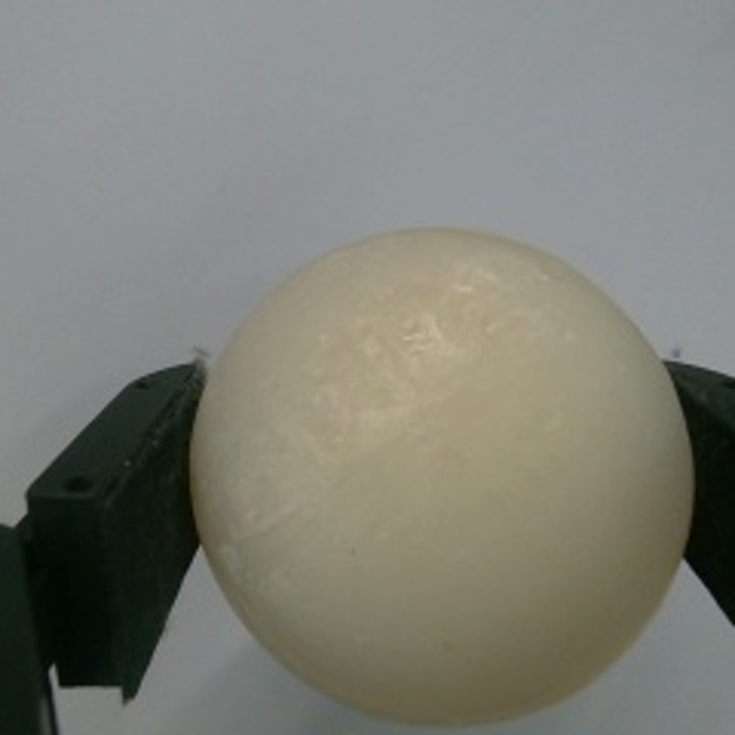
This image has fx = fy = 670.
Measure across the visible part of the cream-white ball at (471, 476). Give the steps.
Physical size ~ 6.0 cm
Edge pixels: (194, 476), (690, 476)
Size in the image = 690 - 194 = 496 px
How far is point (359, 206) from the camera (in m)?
0.24
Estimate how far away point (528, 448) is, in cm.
7.3
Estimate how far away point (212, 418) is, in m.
0.08
